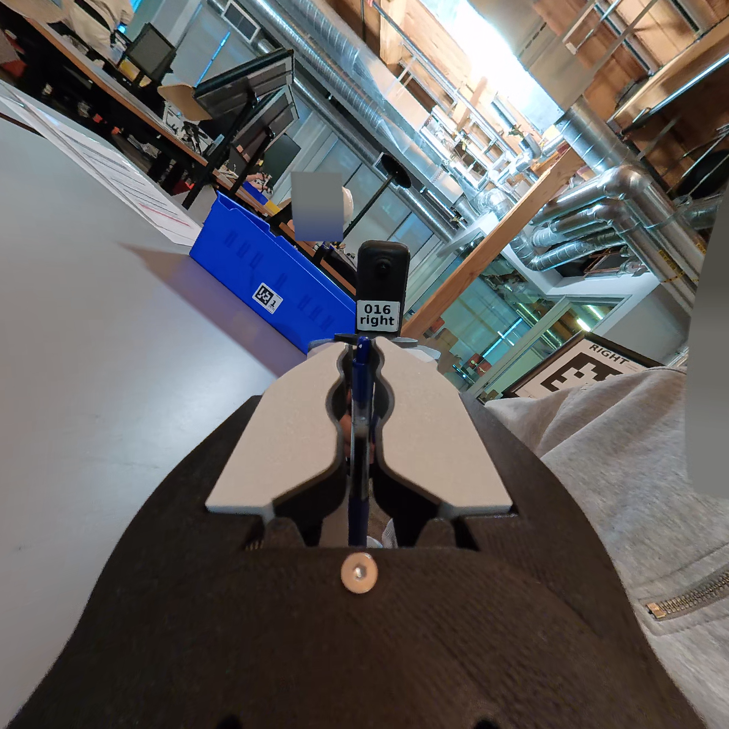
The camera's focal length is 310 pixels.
**Along the viewing direction, how far away is the spot at pixel column 420, row 119 in cm? A rough figure will do. Answer in JSON.**
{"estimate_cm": 407}

**Along the viewing direction, how far away is the spot at pixel column 223, row 108 in cm? A rough figure will do. Answer in JSON.**
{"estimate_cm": 101}

**Along the viewing direction, how far away is the spot at pixel column 191, row 185 in cm? A rough figure will do. Answer in JSON.**
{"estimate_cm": 354}

**Along the viewing direction, how far away is the spot at pixel column 26, row 215 in cm? A rough figure will do. Answer in JSON.**
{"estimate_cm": 25}

**Along the viewing direction, how far away is the spot at pixel column 246, row 76 in cm? A rough figure will do. Answer in JSON.**
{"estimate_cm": 89}

**Along the viewing direction, how far away is the spot at pixel column 50, row 136 in cm? A rough figure will do. Answer in JSON.**
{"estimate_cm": 43}

**Compute the depth of the spot at pixel column 372, row 275 in camera coordinates. Give it in cm. A rough figure will do. Answer in JSON.**
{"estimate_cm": 27}

